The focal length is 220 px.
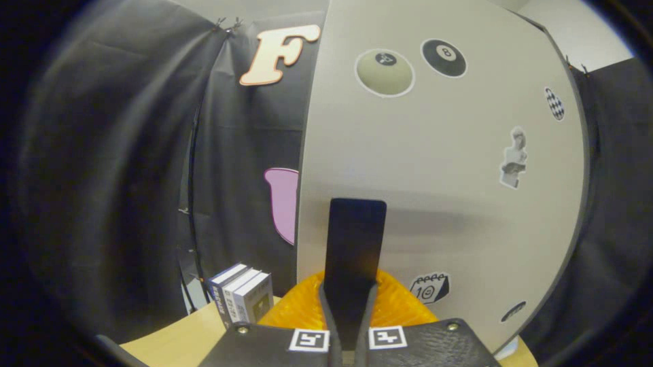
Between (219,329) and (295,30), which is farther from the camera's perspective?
(295,30)

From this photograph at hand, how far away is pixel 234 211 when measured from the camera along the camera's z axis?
0.685m

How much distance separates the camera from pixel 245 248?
0.678m

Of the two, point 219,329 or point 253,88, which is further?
point 253,88

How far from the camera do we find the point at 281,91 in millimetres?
647

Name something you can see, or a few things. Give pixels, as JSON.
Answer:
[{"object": "black ball sticker", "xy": [444, 58]}, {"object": "light wooden table", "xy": [181, 347]}, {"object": "small figure sticker", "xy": [514, 159]}, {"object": "black cloth wall", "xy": [113, 167]}, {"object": "large pale cabinet door", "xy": [452, 201]}, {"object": "calendar sticker", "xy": [430, 287]}]

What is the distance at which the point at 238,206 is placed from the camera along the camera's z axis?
68.1 centimetres

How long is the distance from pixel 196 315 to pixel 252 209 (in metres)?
0.496

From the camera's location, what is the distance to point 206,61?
0.680 m

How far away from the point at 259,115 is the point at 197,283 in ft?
2.574

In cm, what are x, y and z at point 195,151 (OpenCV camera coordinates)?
(-48.9, -13.4, 71.8)

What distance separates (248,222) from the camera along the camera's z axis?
0.674 m

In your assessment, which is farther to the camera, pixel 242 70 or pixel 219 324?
pixel 242 70

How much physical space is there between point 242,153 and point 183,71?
1.513ft

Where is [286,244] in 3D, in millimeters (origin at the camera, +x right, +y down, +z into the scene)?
(-125, 211, 648)

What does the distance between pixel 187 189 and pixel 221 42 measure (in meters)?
0.729

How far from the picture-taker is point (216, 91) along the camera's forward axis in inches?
27.85

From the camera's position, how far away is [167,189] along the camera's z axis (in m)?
0.637
